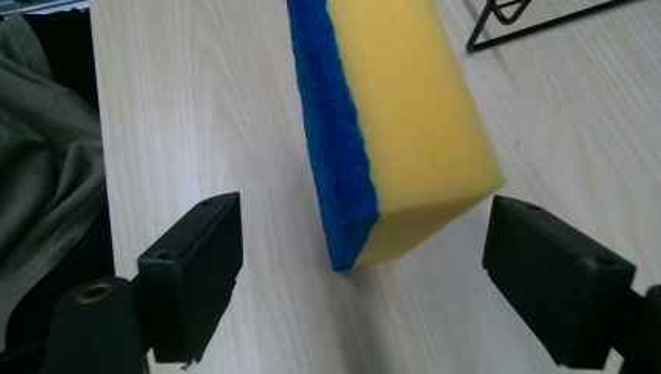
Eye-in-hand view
### Determine the distance from the point at 619,265 to the sponge located at 398,123. No need to be exact.
2 inches

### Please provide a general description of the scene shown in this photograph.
A yellow sponge with a blue layer along one side is positioned between two black gripper fingers, above a pale wood-grain tabletop. Part of a black wire object is visible at the upper right, and dark and grey-green fabric appears at the left edge.

### I need the actual distance from the point at 507,38 to the point at 627,212, not the on-screen one. No need to be exact.
5 inches

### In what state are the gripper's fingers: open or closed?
Open.

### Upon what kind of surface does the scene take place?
The scene takes place on a light-coloured tabletop with a wood-grain pattern.

### Any idea how far the point at 396,119 is from the point at 562,181? No need to be exact.
6 inches

